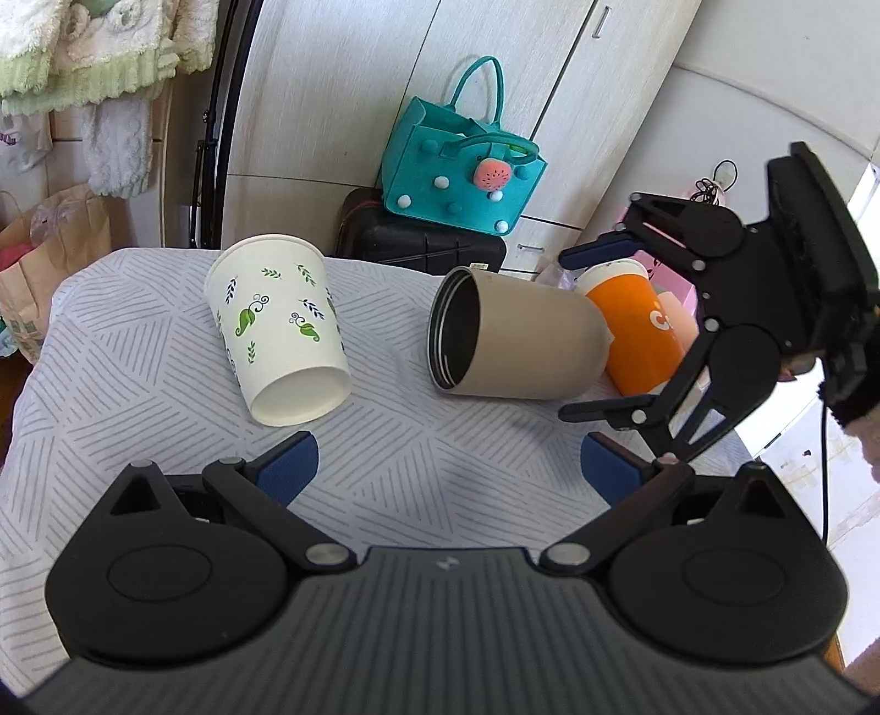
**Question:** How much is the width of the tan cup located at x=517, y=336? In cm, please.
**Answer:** Somewhere near 7.2 cm.

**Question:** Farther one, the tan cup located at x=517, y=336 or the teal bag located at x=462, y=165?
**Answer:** The teal bag is deeper.

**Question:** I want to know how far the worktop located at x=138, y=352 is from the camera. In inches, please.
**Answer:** The worktop located at x=138, y=352 sits about 7.1 in away.

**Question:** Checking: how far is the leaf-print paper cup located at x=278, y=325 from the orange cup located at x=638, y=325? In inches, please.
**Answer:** Straight line: 10.6 in.

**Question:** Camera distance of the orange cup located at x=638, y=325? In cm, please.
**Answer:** Around 30.7 cm.

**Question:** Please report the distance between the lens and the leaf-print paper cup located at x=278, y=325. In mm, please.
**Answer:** It's 171 mm away.

